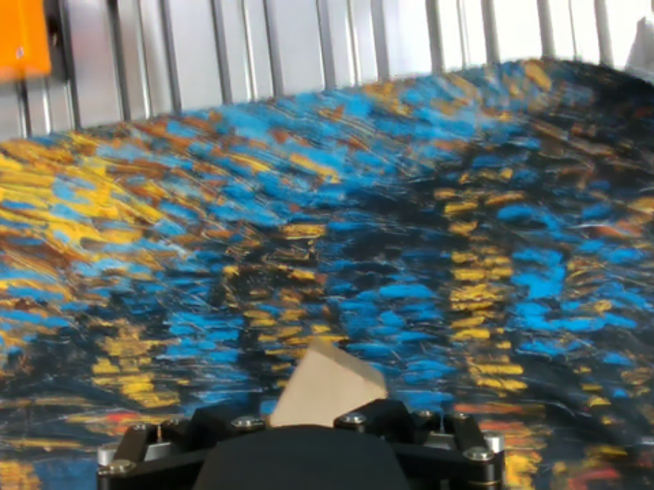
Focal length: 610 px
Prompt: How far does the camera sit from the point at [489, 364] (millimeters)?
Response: 463mm

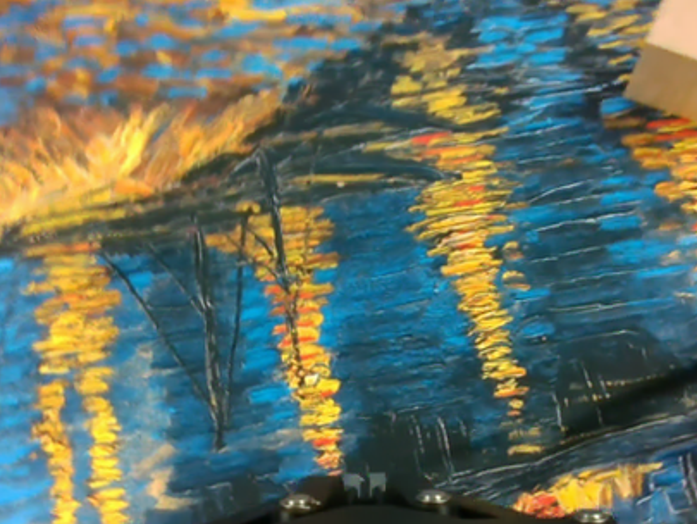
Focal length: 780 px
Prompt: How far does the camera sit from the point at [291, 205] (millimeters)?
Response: 500mm

